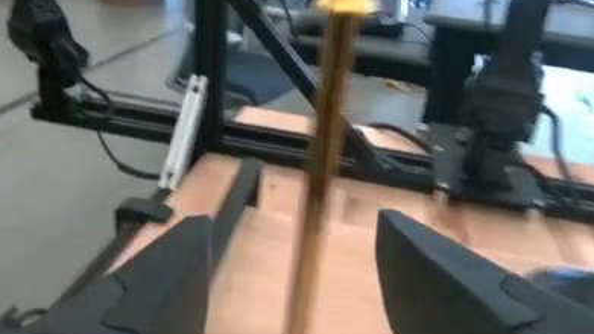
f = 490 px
Which is the more faraway one, point (237, 193) or point (432, 137)? Answer: Point (432, 137).
closest to cam between point (134, 93) and point (117, 184)? Answer: Point (117, 184).
What's the depth to the thin stem? A rough figure will do. Answer: About 11 cm.
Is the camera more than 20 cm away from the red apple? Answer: No red apple visible.
